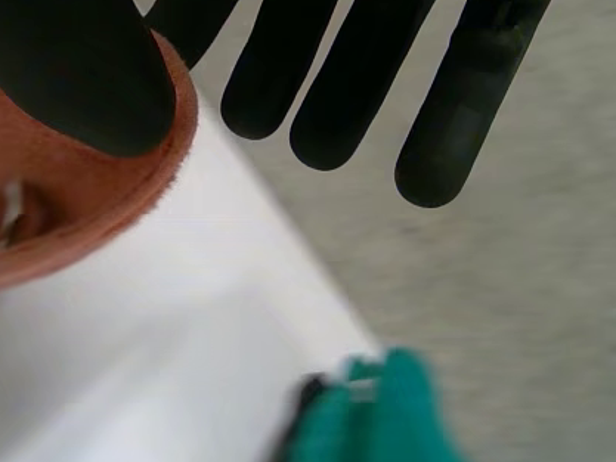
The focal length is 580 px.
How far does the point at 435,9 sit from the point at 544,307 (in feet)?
1.036

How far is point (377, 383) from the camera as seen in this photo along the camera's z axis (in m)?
0.386

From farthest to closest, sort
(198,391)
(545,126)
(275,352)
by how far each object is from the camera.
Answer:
(545,126) → (275,352) → (198,391)

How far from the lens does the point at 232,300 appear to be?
1.457 feet

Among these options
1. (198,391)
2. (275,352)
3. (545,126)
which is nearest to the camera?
(198,391)

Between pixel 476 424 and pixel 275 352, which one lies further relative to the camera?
pixel 476 424

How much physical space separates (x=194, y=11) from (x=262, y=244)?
16.91 inches

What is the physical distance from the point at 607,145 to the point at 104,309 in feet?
1.570

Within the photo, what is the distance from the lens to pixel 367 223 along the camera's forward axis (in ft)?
2.064

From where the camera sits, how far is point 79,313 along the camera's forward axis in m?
0.301

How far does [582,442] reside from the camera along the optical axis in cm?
64.4

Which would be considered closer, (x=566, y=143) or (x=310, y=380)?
(x=310, y=380)

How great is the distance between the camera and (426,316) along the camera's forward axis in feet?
2.106

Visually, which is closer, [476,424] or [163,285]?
[163,285]

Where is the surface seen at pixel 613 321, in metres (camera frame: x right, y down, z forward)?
(0.295, 0.086, 0.603)

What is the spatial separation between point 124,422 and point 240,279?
7.58 inches

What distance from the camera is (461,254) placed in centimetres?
61.8

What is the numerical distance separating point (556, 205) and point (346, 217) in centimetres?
20.4

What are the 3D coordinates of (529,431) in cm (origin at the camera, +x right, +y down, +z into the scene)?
(23.1, 21.0, 65.2)

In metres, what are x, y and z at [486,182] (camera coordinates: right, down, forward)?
(0.176, -0.049, 0.595)

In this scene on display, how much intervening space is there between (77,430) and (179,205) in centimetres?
21.7

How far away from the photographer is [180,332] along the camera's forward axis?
367mm

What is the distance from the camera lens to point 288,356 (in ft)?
1.542
